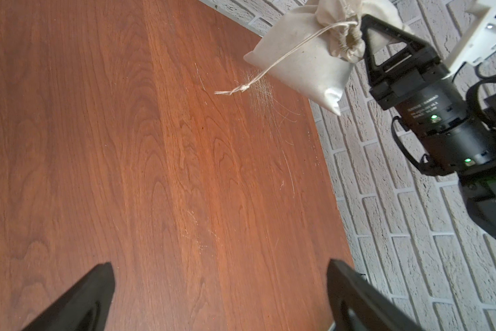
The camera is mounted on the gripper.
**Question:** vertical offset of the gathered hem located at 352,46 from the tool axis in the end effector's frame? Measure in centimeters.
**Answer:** Move the gripper 6.1 cm up.

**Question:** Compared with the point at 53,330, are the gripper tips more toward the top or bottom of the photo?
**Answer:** The gripper tips are nearer the top of the photo than the point at 53,330.

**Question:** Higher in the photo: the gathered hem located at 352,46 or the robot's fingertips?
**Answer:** The gathered hem located at 352,46 is higher in the photo.

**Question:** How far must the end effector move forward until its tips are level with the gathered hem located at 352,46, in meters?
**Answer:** Approx. 0.242 m.

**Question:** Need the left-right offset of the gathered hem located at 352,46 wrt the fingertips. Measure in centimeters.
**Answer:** Just about 16.4 cm right.

